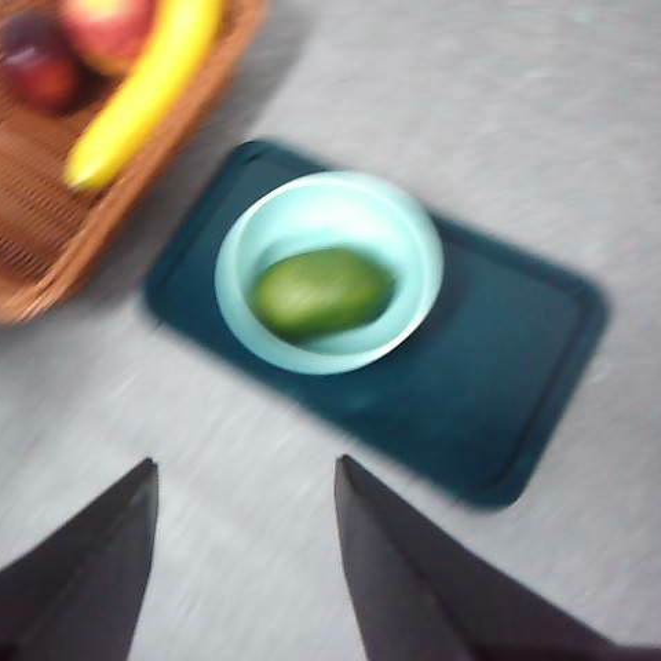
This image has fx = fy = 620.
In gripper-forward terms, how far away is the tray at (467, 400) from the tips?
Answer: around 22.4 centimeters
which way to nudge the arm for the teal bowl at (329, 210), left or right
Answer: right
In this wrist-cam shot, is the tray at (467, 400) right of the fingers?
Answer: yep
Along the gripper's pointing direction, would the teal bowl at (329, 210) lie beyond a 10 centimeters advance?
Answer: yep
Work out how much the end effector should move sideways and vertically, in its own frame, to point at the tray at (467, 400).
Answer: right: 13.2 centimeters and down: 10.1 centimeters
